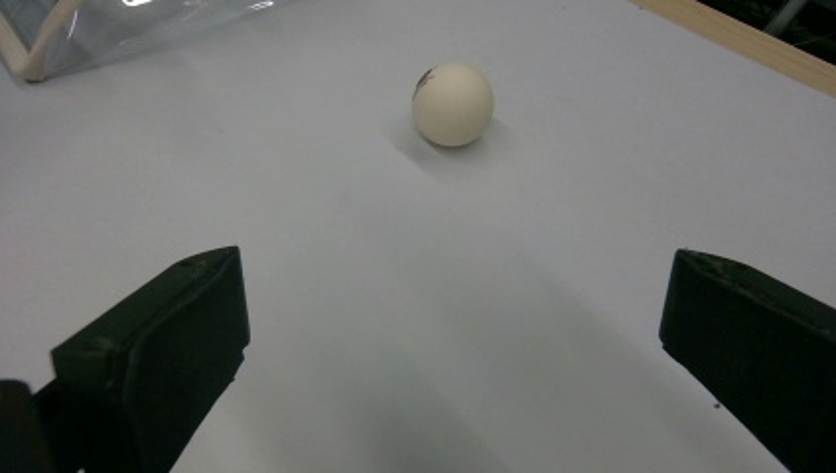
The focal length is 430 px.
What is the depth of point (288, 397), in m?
0.15
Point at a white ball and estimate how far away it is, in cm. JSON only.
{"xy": [454, 93], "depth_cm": 19.1}
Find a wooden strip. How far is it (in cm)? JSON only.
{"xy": [803, 66], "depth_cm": 31.2}
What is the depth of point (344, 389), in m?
0.15
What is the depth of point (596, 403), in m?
0.15
